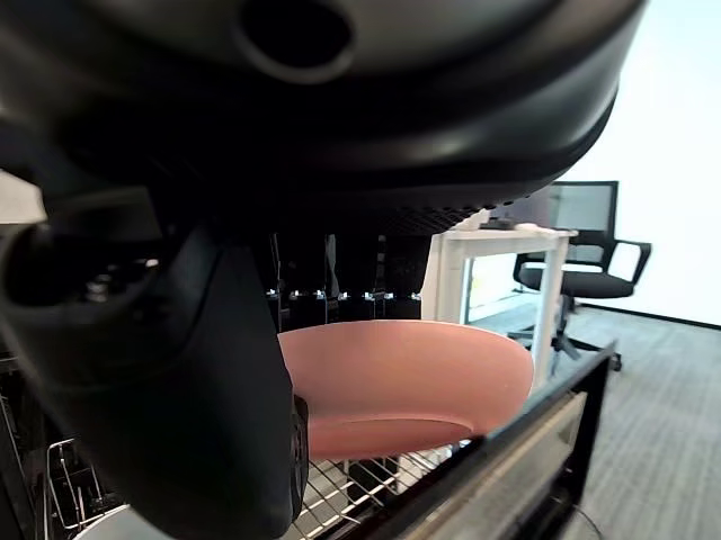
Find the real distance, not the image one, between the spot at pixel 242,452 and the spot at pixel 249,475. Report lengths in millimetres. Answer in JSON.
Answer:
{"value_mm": 5}
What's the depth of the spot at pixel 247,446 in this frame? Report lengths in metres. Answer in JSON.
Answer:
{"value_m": 0.061}
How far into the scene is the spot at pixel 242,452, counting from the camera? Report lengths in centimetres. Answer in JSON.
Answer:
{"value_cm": 6.0}
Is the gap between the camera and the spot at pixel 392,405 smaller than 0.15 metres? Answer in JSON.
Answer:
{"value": true}
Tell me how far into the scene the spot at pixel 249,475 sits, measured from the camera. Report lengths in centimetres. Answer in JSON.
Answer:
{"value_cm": 6.2}
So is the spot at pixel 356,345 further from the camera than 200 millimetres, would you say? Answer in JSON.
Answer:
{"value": false}
